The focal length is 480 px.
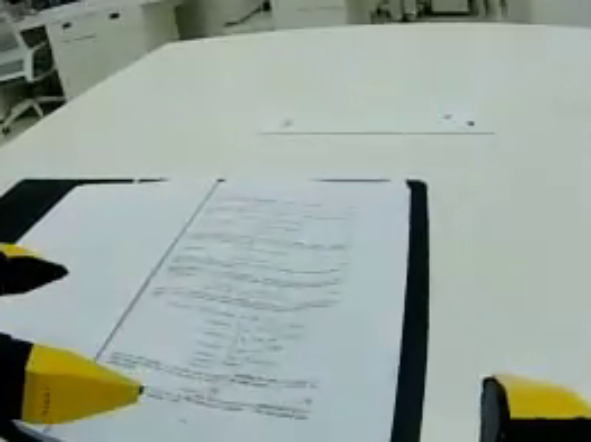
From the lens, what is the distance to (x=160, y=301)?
0.32 metres

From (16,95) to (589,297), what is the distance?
3.66m

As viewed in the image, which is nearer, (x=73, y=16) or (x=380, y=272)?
(x=380, y=272)

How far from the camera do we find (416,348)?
0.27m

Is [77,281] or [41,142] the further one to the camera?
[41,142]

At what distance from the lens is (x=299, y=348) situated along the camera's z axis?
0.897 feet

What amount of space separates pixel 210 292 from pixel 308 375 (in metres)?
0.10

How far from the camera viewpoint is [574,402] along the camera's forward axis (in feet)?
0.29

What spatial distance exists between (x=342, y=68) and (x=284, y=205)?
42.9cm

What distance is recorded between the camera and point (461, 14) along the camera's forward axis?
13.922 ft

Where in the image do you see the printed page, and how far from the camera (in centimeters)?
(255, 306), 30.7 centimeters

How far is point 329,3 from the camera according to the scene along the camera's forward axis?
7.220 ft

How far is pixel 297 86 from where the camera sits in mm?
706

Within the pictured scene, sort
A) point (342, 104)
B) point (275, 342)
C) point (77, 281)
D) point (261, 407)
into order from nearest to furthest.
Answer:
1. point (261, 407)
2. point (275, 342)
3. point (77, 281)
4. point (342, 104)

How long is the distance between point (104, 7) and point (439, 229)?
2698 mm

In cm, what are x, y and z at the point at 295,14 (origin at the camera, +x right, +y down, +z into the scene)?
(2.8, -104.8, 226.8)

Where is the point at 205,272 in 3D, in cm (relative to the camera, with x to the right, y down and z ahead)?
(-6.5, 3.8, 34.1)

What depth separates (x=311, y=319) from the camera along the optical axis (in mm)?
293
